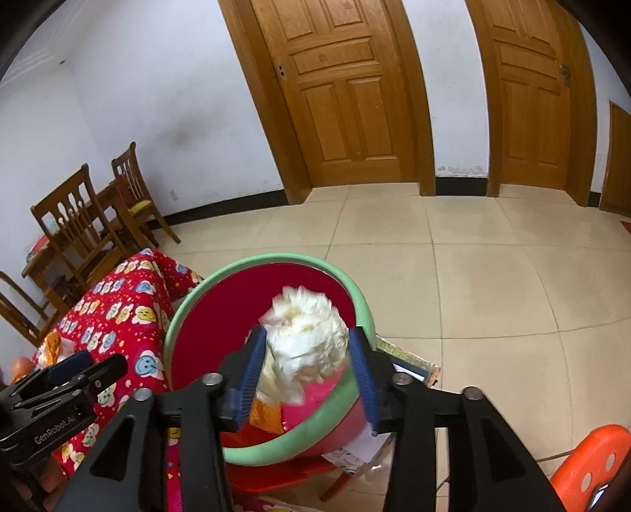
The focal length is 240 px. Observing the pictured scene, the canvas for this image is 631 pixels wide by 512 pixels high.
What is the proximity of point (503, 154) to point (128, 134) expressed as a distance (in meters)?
2.973

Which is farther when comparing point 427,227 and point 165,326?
point 427,227

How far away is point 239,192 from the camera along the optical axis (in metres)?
1.727

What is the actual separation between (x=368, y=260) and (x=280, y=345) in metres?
0.982

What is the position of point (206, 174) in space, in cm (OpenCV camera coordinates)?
(-80.4, -74.2, 167.4)

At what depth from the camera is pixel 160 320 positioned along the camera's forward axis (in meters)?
0.275

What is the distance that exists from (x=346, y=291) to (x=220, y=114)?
162.1 centimetres

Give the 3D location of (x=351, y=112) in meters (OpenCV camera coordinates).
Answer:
(0.266, -0.998, 1.300)

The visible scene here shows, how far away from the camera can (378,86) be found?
1.118 metres

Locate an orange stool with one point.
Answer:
(592, 461)

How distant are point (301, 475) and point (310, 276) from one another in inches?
10.72

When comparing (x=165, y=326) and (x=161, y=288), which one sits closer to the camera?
(x=165, y=326)

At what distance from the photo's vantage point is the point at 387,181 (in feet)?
5.091

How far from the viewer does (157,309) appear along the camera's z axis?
287 millimetres

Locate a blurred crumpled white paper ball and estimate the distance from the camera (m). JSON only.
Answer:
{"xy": [306, 338], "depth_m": 0.108}

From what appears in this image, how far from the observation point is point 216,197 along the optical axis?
181.7cm

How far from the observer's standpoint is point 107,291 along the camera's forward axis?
0.341m

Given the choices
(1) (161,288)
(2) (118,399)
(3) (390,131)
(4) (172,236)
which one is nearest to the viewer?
(2) (118,399)

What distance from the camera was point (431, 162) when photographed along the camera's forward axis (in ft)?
3.828
